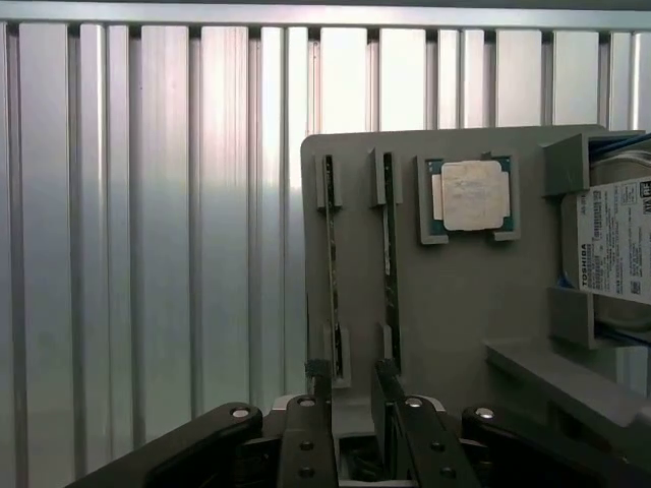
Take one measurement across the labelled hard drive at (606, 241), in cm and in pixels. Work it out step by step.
Real size ≈ 9.4 cm
Endpoints: (606, 156), (606, 324)
Apparent size = 324 - 156 = 168 px
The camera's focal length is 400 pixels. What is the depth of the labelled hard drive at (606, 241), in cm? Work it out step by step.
Depth = focal length * real size / apparent size = 400 * 9.4 / 168 = 22.4 cm
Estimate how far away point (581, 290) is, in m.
0.240
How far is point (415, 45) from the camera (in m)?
0.270
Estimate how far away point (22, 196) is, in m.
0.265
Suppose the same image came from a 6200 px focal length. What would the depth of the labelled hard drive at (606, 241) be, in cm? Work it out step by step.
Depth = focal length * real size / apparent size = 6200 * 9.4 / 168 = 346.9 cm
